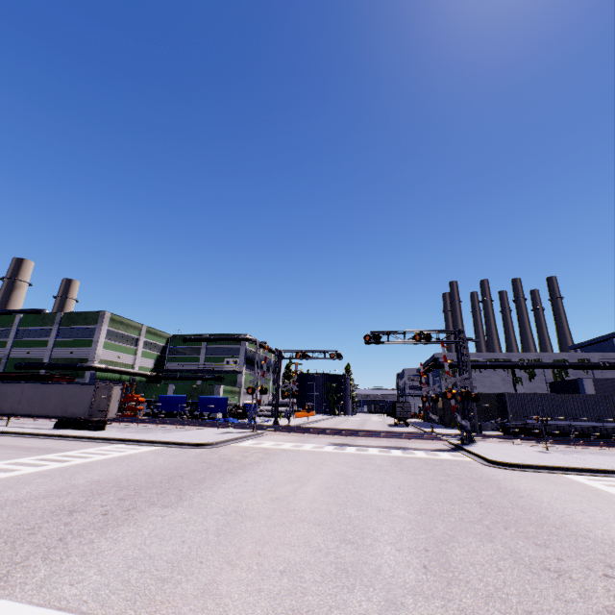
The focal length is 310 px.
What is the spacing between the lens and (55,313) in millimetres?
48469

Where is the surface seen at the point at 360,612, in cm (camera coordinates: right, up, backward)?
(70, -402, -405)

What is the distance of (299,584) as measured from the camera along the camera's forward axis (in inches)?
182

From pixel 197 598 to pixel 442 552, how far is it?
4.45 m

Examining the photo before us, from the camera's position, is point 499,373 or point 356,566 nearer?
point 356,566

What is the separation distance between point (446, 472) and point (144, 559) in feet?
40.7

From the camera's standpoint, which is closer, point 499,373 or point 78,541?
point 78,541

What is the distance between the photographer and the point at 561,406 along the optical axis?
91.7ft

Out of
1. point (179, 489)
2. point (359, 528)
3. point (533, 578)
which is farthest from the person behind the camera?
point (179, 489)

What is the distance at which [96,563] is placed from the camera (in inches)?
198

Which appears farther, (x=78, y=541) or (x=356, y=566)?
(x=78, y=541)

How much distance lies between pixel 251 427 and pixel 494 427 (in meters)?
32.2

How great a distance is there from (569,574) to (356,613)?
13.1 feet

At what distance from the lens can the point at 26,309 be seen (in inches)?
2004

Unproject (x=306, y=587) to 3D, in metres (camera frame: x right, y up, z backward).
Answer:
(-0.02, -4.16, -4.56)

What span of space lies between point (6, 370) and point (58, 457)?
159 feet

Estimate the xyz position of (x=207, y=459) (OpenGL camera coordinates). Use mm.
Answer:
(-4717, -7155, -14445)

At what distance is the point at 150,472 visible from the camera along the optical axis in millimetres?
11547

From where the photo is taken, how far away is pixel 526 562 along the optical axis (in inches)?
219

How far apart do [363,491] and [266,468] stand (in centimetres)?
475

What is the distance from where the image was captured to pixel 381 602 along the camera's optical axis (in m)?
4.26

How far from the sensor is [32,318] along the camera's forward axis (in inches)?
1934

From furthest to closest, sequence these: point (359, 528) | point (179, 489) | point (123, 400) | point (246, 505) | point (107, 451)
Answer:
point (123, 400) → point (107, 451) → point (179, 489) → point (246, 505) → point (359, 528)
